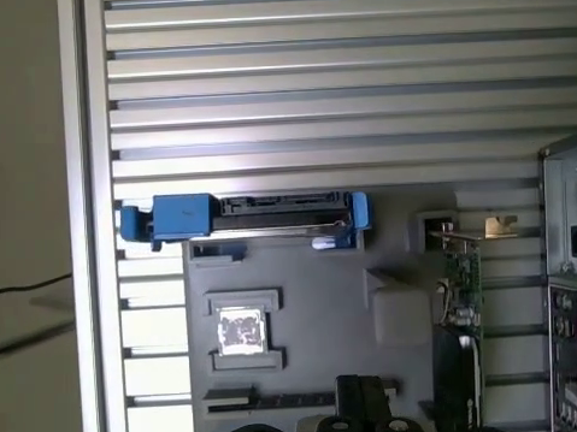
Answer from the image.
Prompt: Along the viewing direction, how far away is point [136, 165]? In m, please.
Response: 0.391 m

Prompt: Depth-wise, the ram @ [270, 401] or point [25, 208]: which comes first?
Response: the ram @ [270, 401]

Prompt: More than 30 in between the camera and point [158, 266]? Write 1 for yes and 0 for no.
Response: 0

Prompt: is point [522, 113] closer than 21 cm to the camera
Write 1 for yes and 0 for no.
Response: 0

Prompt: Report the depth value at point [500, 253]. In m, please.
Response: 0.366 m

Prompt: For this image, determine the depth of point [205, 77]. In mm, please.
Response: 390 mm

